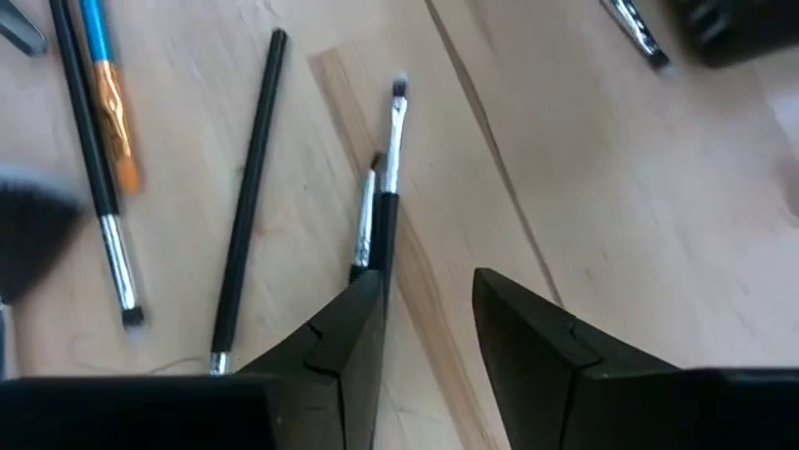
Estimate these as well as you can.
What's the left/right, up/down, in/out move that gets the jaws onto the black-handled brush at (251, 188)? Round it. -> 6 cm to the left, then 2 cm up, then 3 cm forward
